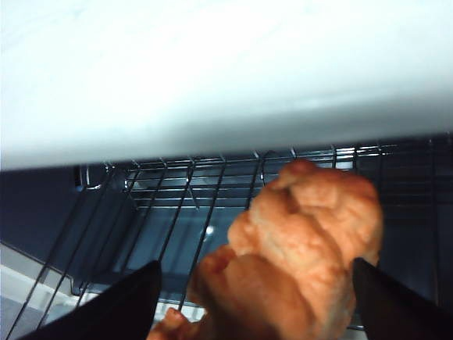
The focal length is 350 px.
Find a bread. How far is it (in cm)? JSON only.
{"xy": [304, 250], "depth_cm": 11.0}
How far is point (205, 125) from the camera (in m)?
0.087
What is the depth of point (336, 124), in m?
0.078
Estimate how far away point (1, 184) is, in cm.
22.0
